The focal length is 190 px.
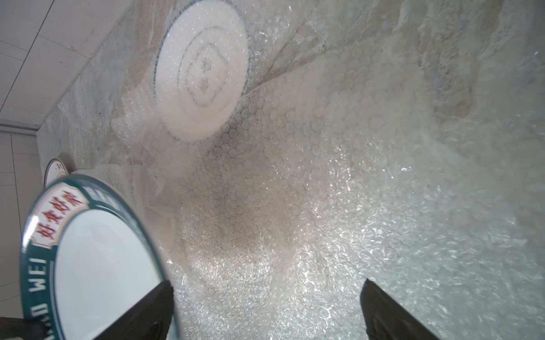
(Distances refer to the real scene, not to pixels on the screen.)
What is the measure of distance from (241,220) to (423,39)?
24.8 centimetres

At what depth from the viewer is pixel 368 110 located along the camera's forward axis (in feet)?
0.592

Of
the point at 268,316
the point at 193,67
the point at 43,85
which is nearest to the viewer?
the point at 268,316

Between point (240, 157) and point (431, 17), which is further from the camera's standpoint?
point (240, 157)

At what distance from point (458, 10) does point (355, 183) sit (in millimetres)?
149

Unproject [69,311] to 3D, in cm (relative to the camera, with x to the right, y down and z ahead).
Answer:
(-18.9, 12.3, 18.2)

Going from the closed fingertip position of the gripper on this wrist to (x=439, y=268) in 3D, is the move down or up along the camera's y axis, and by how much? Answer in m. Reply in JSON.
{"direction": "down", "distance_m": 0.022}

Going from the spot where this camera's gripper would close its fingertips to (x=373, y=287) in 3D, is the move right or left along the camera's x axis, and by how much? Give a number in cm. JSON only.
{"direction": "right", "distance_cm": 4.6}

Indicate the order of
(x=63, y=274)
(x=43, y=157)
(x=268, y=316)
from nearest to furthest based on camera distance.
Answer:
(x=63, y=274)
(x=268, y=316)
(x=43, y=157)

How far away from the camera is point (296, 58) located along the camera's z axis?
21.1 cm

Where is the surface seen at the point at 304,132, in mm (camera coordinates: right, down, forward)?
(40, -43, 209)

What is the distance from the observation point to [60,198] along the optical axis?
16.9 centimetres

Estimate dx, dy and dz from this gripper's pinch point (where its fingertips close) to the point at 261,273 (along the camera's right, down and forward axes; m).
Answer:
(-0.008, 0.064, 0.142)

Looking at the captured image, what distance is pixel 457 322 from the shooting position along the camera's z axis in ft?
0.503

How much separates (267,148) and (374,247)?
14.6 centimetres

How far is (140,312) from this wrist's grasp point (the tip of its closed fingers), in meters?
0.054

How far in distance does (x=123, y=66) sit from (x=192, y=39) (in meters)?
0.198

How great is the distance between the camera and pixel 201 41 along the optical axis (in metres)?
0.276

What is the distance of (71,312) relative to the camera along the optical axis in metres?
0.181

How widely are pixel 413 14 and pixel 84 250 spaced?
0.350m

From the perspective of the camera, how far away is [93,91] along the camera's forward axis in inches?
17.33

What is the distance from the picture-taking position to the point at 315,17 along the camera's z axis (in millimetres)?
201

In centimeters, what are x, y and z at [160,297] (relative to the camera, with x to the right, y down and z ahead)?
(-4.6, 4.9, 8.2)

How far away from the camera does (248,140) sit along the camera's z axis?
242mm

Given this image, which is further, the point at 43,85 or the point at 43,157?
the point at 43,157

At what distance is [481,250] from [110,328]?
23.3 centimetres

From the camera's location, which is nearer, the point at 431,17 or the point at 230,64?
the point at 431,17
